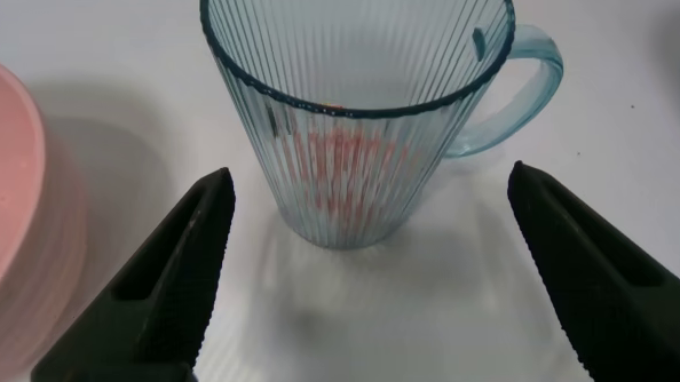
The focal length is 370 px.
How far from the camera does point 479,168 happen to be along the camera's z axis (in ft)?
0.656

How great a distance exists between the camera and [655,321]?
0.218 ft

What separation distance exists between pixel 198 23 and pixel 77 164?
12.3 cm

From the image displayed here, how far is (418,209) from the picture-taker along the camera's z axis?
187mm

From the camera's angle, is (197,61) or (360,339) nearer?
(360,339)

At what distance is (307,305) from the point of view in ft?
0.535

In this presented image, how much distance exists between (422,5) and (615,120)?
16.5 centimetres

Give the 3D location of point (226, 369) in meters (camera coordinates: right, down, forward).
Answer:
(-0.047, 0.073, 0.150)

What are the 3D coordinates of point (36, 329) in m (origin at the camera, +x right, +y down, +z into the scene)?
(-0.100, 0.046, 0.121)

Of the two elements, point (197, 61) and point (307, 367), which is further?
point (197, 61)

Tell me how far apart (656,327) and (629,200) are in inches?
6.32

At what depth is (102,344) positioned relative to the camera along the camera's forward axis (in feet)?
0.211

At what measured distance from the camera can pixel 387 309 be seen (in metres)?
0.163

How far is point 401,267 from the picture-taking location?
17.2cm

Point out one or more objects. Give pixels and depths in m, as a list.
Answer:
- cup [349,114]: 0.080 m
- solid [344,160]: 0.096 m

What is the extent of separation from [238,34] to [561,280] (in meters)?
0.117

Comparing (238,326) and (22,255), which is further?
(238,326)

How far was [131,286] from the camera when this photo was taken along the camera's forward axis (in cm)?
7.6
